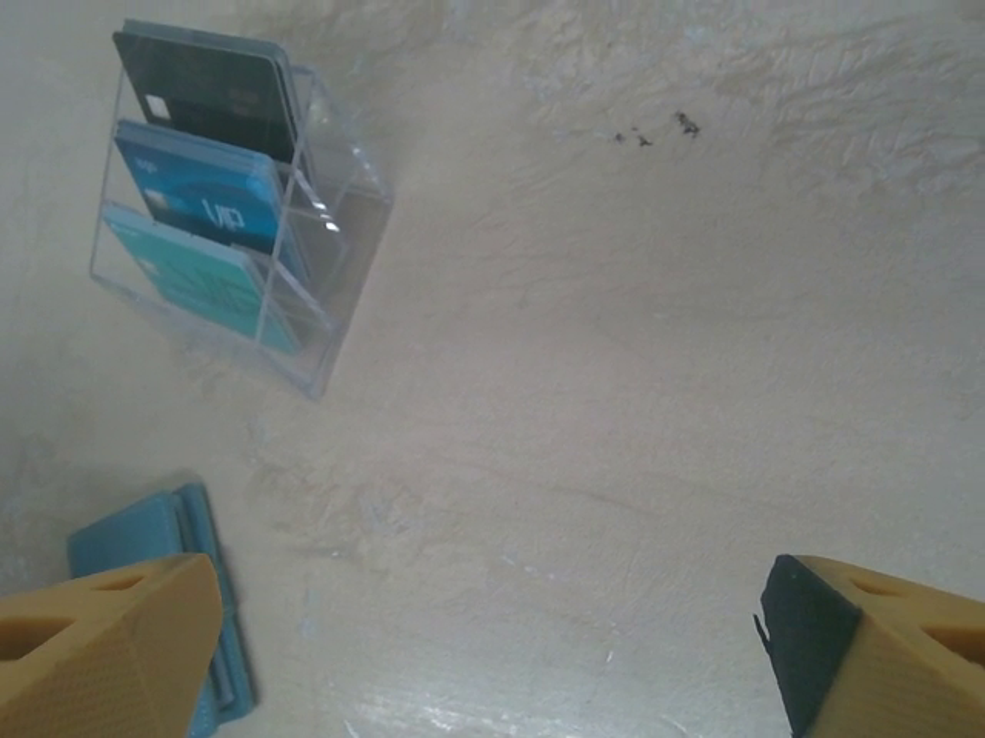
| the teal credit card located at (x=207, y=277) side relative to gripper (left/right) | Left. |
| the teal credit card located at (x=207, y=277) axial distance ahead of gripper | 6.5 in. |
